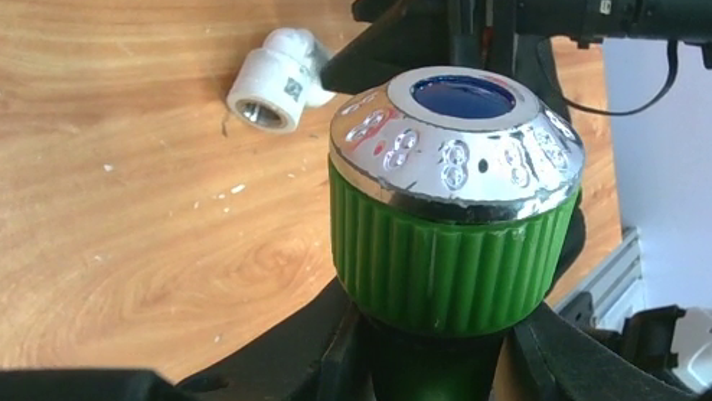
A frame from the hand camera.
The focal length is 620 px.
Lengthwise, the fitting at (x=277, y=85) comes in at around six centimetres.
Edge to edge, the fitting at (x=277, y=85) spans four centimetres.
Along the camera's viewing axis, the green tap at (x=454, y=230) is eight centimetres out.
